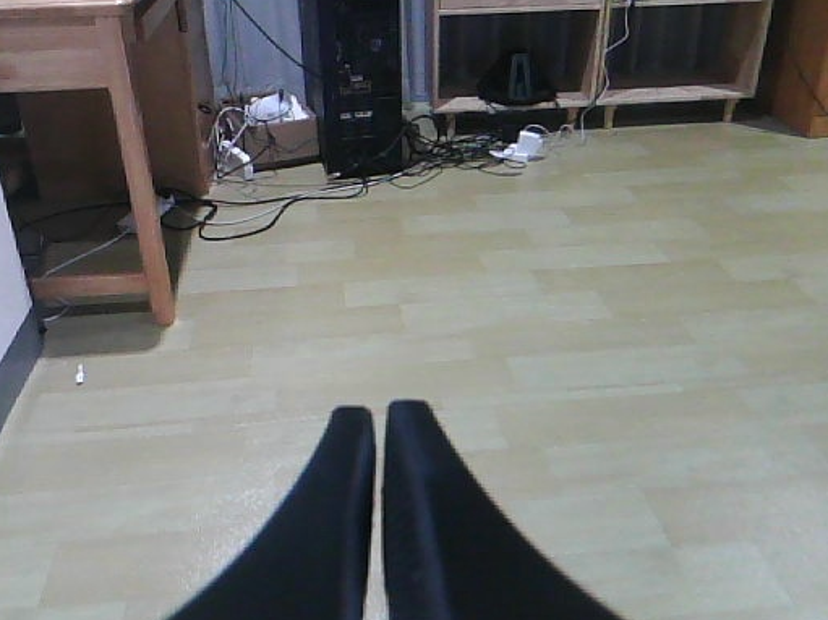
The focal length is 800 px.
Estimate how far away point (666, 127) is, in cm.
302.2
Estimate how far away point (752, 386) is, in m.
1.624
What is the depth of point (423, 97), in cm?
291.7
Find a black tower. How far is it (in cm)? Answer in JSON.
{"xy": [345, 2], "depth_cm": 219.0}
